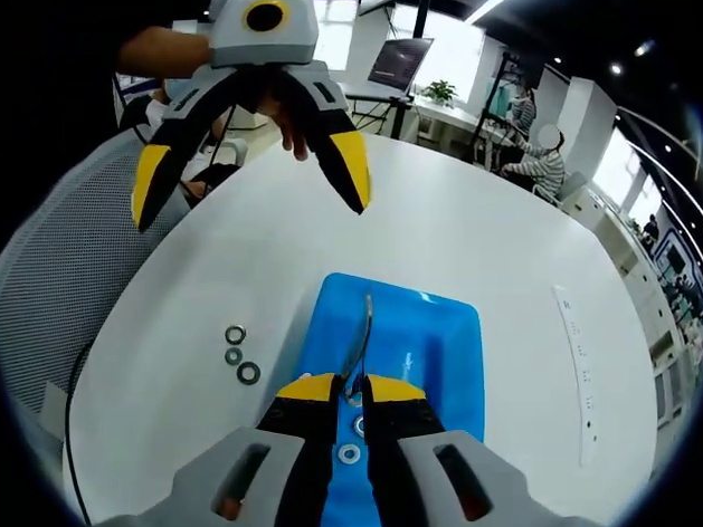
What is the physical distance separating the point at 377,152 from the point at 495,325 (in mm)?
443

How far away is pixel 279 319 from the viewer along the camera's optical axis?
194mm

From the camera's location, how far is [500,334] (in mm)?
214

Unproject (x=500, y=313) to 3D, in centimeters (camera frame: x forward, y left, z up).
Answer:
(23.5, -17.5, -5.8)

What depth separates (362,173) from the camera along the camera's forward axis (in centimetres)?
12.1

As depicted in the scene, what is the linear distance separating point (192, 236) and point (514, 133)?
223.0 cm

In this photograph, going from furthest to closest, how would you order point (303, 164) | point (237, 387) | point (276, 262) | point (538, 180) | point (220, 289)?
point (538, 180) > point (303, 164) > point (276, 262) > point (220, 289) > point (237, 387)

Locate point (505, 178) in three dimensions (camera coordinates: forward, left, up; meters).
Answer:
(1.591, -1.297, 0.732)

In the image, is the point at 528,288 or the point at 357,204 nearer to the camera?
the point at 357,204

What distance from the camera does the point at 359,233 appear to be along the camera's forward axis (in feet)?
0.943

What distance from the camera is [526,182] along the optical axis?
147.0 cm

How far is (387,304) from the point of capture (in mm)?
178

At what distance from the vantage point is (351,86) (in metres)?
0.647

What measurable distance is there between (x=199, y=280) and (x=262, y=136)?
9.564ft

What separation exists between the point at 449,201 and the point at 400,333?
297mm

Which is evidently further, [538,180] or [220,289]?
[538,180]

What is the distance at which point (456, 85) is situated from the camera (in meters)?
2.719
